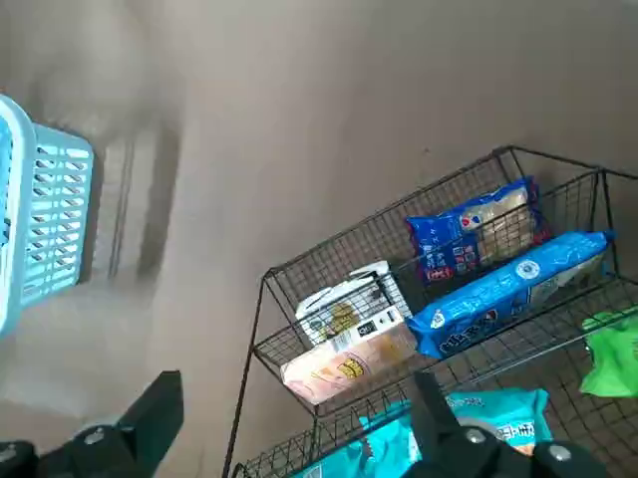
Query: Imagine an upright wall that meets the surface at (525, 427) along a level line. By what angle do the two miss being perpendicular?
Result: approximately 4 deg
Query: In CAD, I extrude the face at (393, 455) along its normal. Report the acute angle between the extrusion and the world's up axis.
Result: approximately 49 deg
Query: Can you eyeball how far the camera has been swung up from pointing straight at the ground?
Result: approximately 9 deg
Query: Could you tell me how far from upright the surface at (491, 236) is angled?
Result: approximately 74 deg
